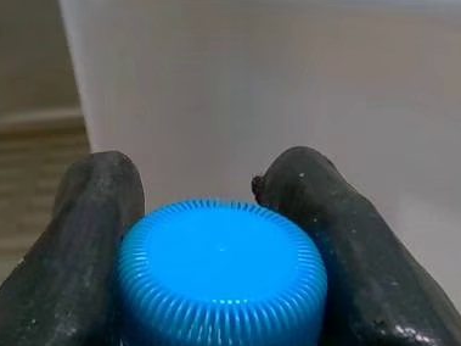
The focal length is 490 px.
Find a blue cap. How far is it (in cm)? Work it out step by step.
Location: (221, 280)
Edges: (122, 307), (322, 307)
Size in the image = 322 - 122 = 200 px
Real size ~ 2.6 cm
Distance = focal length * real size / size in the image = 490 * 2.6 / 200 = 6.4 cm
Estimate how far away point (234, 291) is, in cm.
6.2
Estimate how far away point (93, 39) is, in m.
0.212
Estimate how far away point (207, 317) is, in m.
0.059
